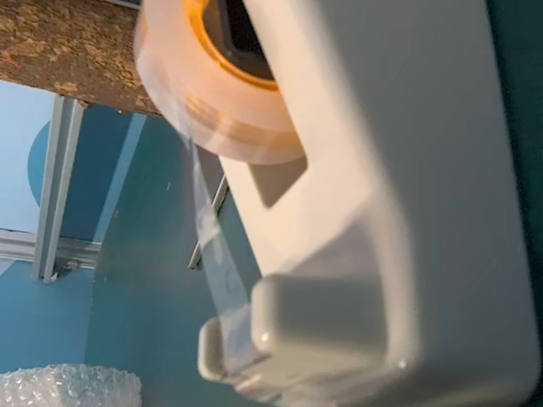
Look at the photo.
tape dispenser pixel: (390,122)
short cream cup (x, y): not in frame
